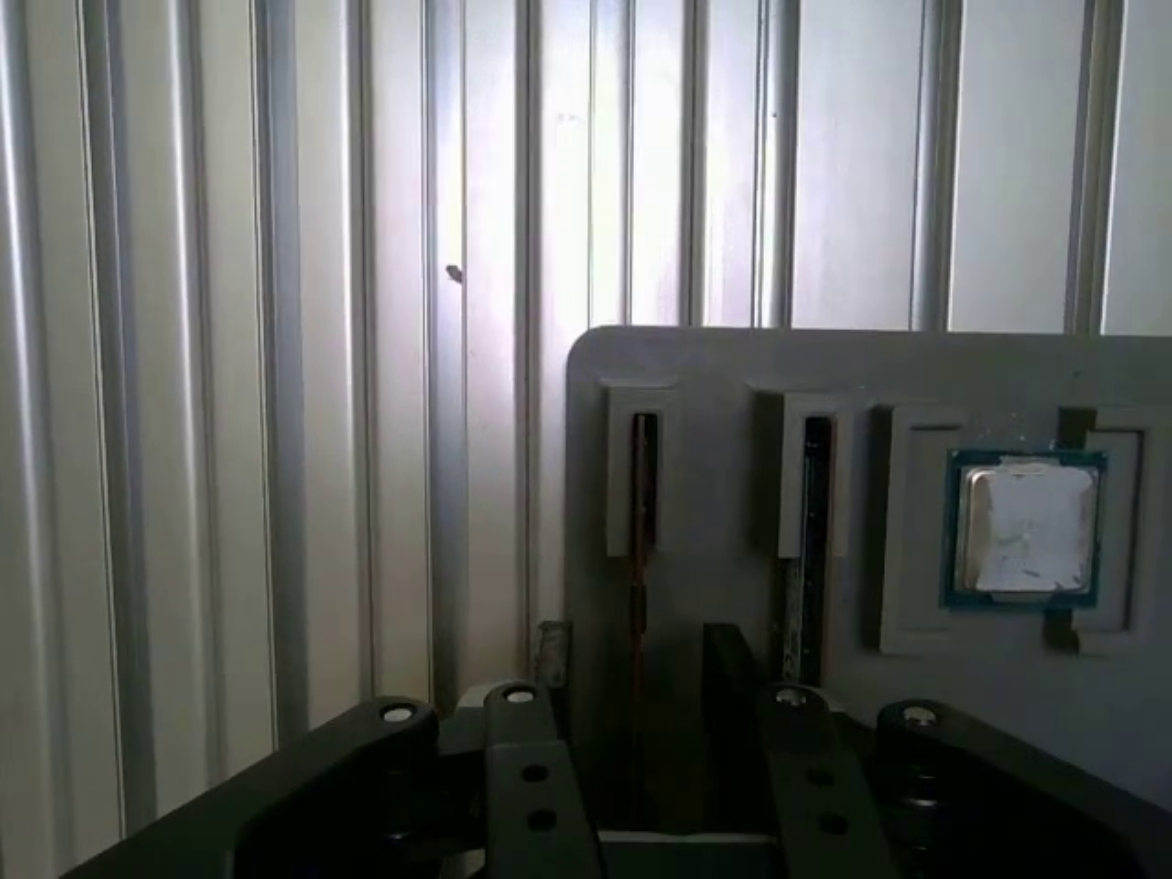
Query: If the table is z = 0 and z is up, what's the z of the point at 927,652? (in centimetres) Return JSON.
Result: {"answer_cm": 1.6}
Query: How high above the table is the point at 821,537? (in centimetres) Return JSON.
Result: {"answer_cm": 2.7}
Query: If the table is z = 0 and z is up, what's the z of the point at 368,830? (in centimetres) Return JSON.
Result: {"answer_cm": 8.4}
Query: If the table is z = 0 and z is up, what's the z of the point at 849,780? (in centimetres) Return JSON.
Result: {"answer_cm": 9.6}
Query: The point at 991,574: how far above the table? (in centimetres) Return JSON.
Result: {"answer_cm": 1.8}
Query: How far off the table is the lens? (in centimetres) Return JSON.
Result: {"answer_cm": 17.8}
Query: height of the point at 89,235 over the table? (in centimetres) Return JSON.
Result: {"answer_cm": 0.0}
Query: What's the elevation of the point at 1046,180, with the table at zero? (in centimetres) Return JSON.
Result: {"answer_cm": 0.0}
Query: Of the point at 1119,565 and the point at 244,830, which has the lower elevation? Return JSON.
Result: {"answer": "point at 1119,565"}
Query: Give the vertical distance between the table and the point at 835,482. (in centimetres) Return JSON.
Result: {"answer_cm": 3.0}
